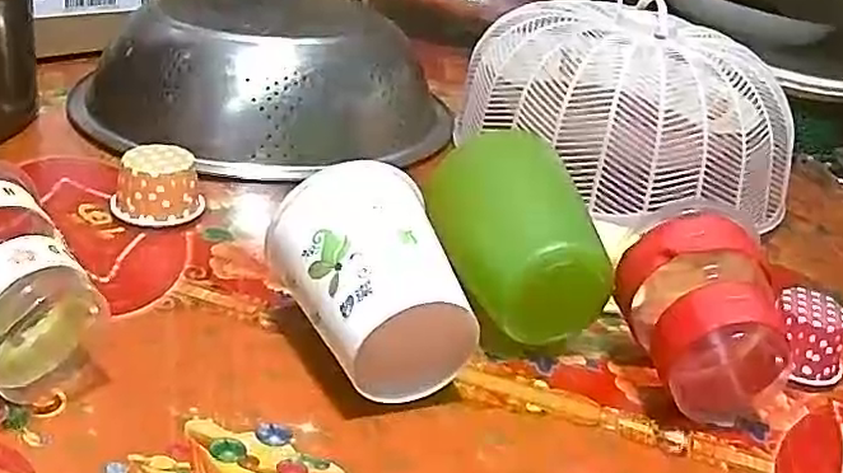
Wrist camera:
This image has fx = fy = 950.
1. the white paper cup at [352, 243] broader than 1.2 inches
Yes
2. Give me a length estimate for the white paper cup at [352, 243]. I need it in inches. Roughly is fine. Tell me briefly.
About 4 inches, I think.
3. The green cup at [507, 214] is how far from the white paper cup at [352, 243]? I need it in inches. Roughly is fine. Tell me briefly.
Around 3 inches.
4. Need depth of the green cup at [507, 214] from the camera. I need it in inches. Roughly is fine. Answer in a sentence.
I'd estimate 15 inches.
